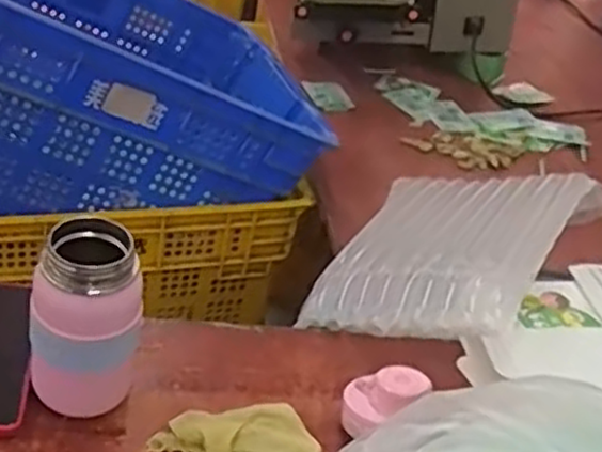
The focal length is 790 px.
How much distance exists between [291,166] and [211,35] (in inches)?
15.30

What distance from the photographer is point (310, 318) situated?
0.781 meters

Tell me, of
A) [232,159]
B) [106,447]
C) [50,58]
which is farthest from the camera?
[232,159]

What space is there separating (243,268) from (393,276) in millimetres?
407

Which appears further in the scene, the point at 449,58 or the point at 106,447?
the point at 449,58

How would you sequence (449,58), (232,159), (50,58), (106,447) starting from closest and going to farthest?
(106,447)
(50,58)
(232,159)
(449,58)

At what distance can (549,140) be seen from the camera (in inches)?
51.97

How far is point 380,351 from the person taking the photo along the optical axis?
752 millimetres

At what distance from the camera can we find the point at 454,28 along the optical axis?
144.9 centimetres

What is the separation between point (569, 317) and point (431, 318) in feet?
0.509

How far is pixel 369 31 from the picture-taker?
4.820ft

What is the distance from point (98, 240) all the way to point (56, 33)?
14.24 inches

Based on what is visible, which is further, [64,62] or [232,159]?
[232,159]

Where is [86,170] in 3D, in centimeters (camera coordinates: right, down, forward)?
(-26.7, -7.0, 95.4)

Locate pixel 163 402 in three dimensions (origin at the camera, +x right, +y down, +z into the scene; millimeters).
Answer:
(-114, 146, 641)

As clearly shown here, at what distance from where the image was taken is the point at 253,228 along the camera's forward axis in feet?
3.553

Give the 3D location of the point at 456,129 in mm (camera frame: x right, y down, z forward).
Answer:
(237, -152, 1305)

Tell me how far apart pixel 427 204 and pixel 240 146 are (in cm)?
26.1

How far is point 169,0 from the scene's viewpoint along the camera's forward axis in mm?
1249

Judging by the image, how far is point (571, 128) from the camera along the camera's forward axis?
1.365m

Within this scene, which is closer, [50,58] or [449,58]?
[50,58]

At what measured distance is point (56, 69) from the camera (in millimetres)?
858

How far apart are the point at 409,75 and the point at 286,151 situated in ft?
1.599
